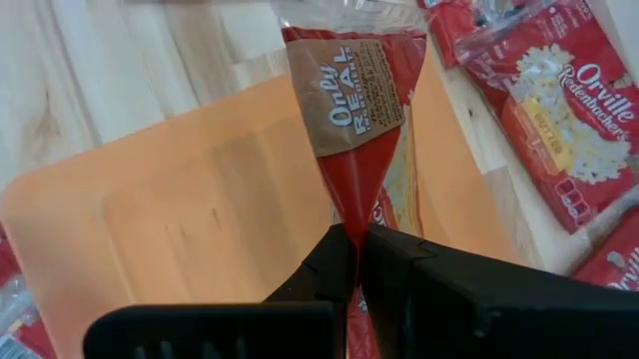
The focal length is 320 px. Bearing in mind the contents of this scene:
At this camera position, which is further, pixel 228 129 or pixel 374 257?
pixel 228 129

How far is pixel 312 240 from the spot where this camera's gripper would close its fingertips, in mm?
144

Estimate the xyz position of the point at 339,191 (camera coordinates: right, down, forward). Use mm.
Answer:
(5, 3, 92)

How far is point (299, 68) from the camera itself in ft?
0.297

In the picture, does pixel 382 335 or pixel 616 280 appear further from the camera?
pixel 616 280

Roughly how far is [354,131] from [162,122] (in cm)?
21.6

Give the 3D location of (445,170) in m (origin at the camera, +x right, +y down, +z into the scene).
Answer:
(0.097, -0.010, 0.255)

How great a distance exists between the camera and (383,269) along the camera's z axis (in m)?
0.068

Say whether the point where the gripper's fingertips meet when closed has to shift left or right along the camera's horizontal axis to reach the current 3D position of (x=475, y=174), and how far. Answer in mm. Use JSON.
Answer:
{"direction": "right", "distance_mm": 112}

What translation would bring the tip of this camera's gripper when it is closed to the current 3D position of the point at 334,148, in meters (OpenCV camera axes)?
(-0.007, -0.029, -0.018)

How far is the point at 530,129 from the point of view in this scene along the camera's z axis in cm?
25.7

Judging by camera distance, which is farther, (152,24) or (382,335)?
(152,24)

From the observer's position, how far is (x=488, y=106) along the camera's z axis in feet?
0.851

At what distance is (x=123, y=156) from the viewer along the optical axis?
253mm

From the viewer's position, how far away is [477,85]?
261 millimetres

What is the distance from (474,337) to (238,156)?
23.7 centimetres

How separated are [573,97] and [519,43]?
61mm

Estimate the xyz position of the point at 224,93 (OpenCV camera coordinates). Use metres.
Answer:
(-0.079, -0.072, 0.259)

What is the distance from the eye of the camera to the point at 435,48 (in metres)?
0.261

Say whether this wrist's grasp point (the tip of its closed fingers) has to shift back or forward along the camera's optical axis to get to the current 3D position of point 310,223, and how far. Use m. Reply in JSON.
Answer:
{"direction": "forward", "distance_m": 0.141}

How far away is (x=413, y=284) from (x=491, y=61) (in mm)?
257

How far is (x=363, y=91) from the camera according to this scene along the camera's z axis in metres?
0.095

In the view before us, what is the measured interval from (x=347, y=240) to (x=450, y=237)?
0.187 m

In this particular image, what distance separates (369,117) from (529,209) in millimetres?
225

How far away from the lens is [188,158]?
25.4 cm
